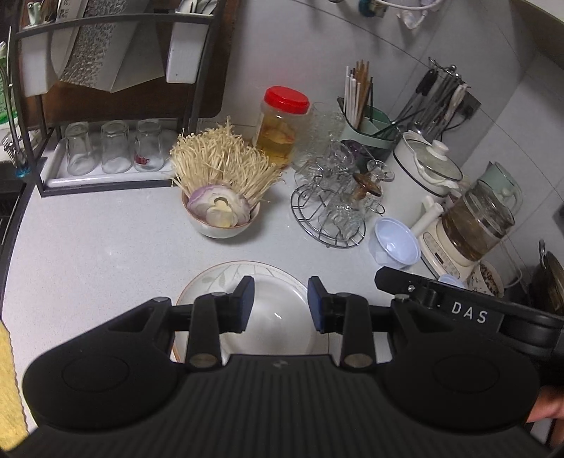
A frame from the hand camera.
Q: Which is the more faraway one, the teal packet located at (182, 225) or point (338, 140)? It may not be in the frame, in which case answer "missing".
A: missing
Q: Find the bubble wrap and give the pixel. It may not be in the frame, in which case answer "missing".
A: missing
